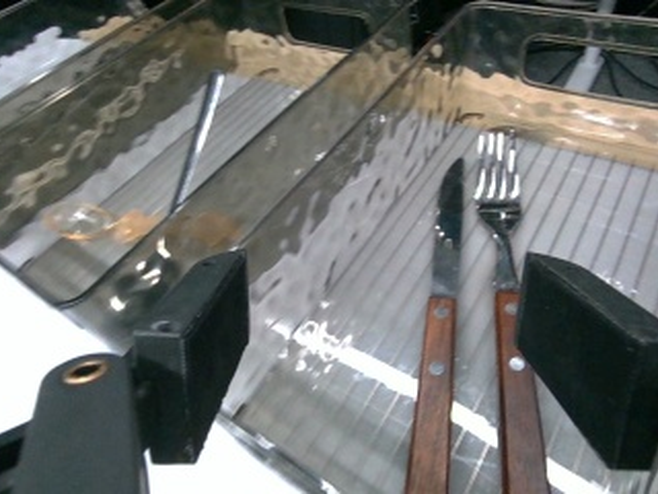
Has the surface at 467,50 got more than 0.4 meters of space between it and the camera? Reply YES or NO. NO
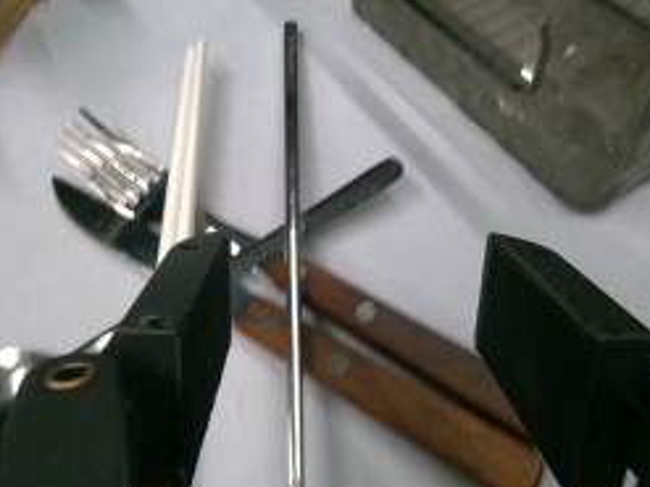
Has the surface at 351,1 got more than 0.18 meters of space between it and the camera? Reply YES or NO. YES
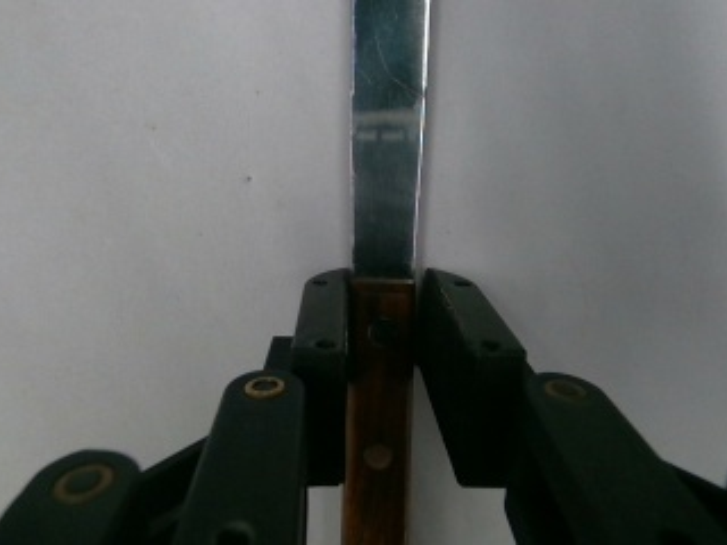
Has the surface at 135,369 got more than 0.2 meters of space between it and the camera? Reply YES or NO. NO
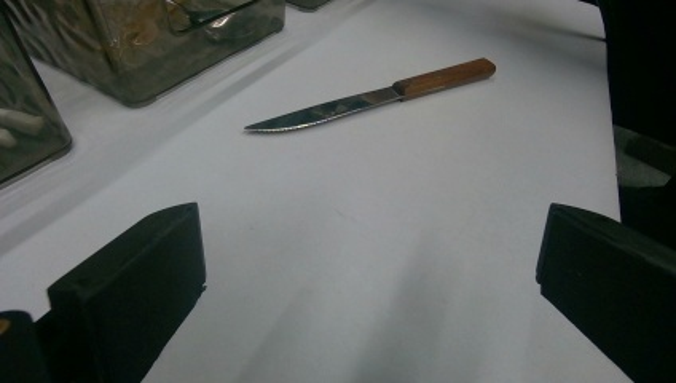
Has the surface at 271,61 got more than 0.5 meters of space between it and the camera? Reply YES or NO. NO
